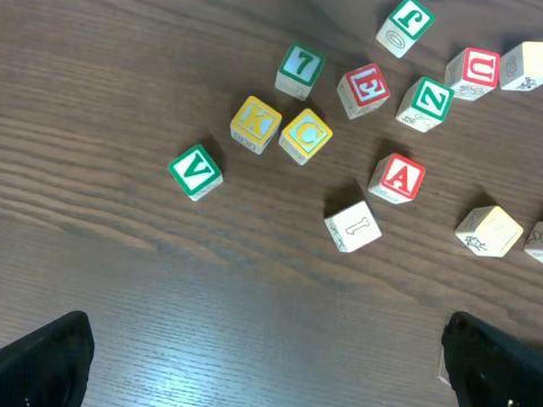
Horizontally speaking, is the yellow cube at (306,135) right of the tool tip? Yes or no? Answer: yes
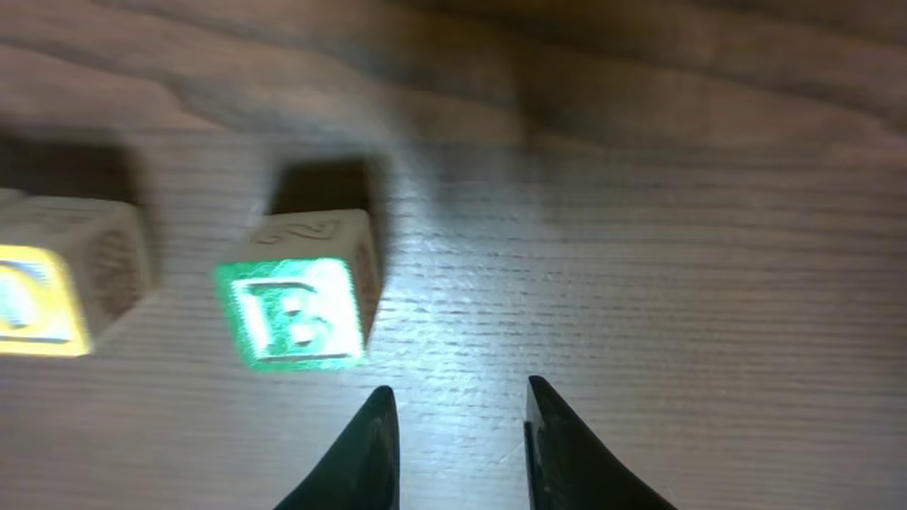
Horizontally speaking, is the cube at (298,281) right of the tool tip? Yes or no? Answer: no
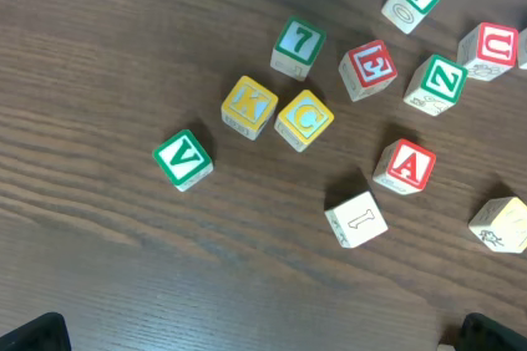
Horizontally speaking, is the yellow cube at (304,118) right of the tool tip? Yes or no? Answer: yes
